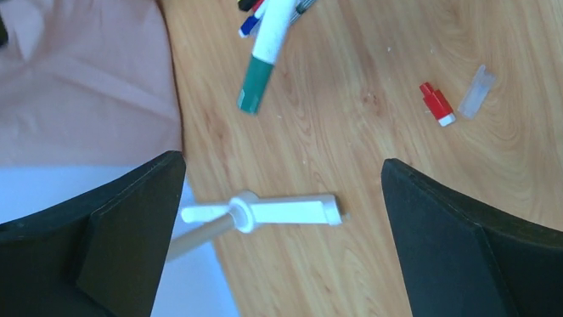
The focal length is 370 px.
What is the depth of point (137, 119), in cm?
58.3
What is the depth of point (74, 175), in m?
0.586
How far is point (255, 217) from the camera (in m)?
0.530
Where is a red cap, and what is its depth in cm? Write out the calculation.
Position in the image: (437, 104)
Endpoints: (423, 83), (445, 115)
Size in the image = √((445 - 423)² + (115 - 83)²) = 39 px
Real size ≈ 3.3 cm
Depth = focal length · real size / size in the image = 370 · 3.3 / 39 = 31.3 cm
